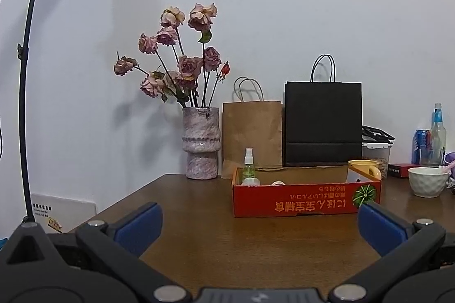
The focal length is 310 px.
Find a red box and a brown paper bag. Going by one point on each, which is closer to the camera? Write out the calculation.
Red box: at (311, 189), depth ≈ 63.4 cm
Brown paper bag: at (250, 124), depth ≈ 105.0 cm
Depths: 63.4 < 105.0
Answer: red box
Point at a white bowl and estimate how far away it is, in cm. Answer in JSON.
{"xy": [426, 181], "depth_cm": 71.6}
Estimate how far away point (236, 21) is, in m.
1.095
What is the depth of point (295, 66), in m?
1.094
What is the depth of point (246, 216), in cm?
63.3
